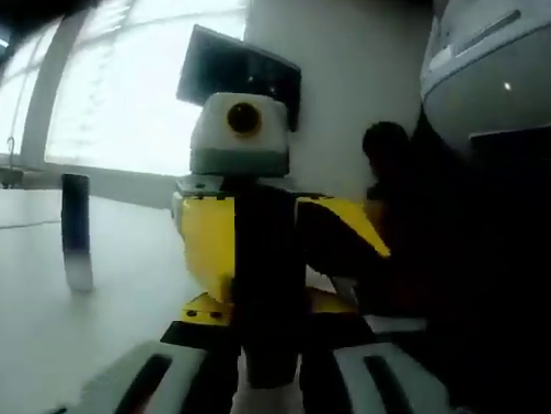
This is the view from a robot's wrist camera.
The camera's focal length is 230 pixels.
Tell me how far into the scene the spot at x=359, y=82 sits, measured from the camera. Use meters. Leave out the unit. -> 1.175
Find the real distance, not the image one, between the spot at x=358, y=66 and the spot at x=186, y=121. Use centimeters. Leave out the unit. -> 110.8
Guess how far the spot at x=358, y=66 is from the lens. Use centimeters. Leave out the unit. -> 117.0
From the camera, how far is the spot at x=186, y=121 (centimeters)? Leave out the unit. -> 124.2
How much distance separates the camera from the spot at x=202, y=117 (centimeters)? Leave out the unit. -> 15.2
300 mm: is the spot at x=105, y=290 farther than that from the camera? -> No.
